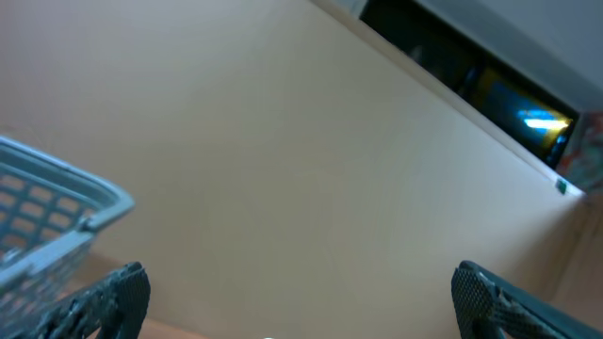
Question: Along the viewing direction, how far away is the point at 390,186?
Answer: 716 millimetres.

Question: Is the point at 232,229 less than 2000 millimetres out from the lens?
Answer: Yes.

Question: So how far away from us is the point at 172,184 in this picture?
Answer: 609 millimetres.

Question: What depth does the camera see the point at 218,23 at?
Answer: 583 millimetres.

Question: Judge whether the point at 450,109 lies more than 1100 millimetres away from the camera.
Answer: No.

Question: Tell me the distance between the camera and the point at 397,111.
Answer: 694 millimetres.

